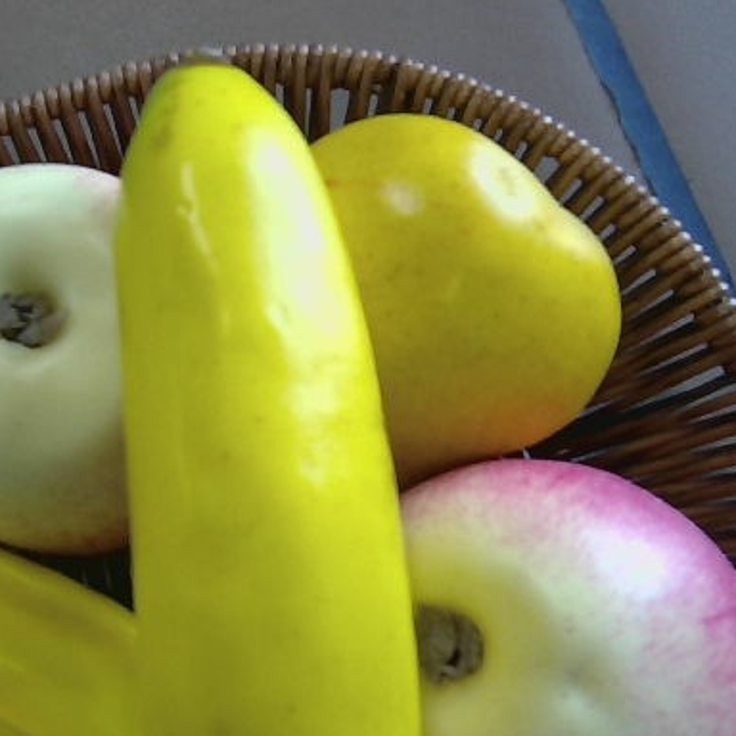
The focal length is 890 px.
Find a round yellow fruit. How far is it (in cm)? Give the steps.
Pixel: (489, 286)
Edge pixels: (439, 117), (525, 445)
Size in pixels = √((525 − 439)² + (445 − 117)²) = 339 px
True size ≈ 6.4 cm
Distance from the camera = focal length × true size ÷ size in pixels = 890 × 6.4 ÷ 339 = 16.8 cm
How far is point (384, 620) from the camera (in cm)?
12.1
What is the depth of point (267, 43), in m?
0.26
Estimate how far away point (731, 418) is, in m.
0.19
